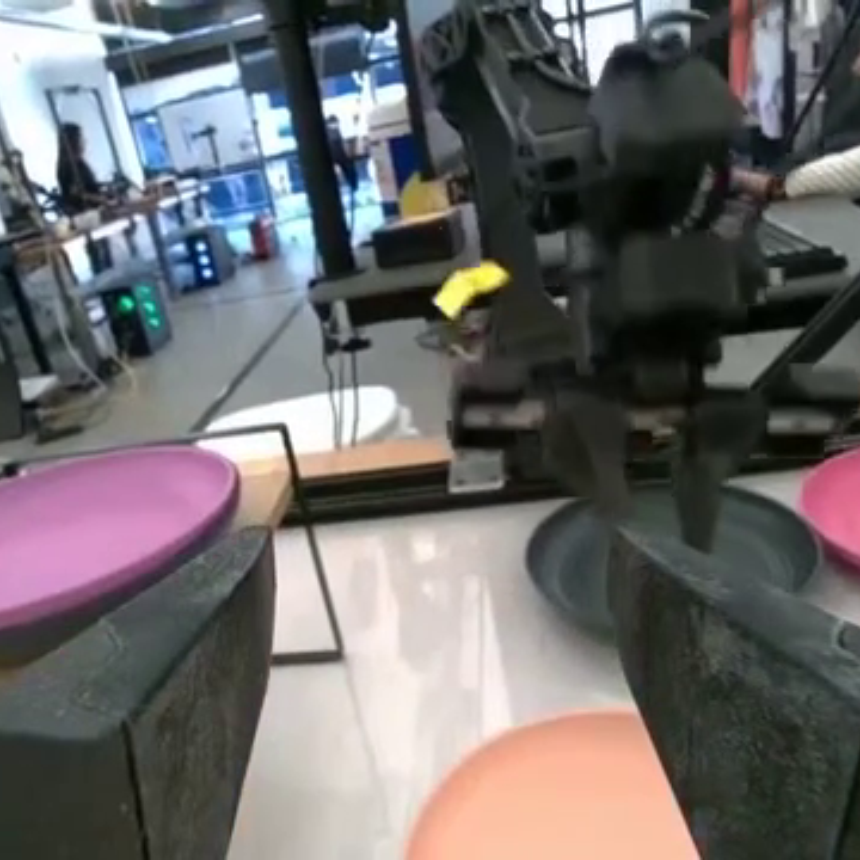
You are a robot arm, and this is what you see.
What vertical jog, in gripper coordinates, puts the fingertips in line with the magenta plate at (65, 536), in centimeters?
14.2 down
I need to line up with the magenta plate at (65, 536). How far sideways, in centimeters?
18.1 to the left
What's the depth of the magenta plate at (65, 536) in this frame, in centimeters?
42.9
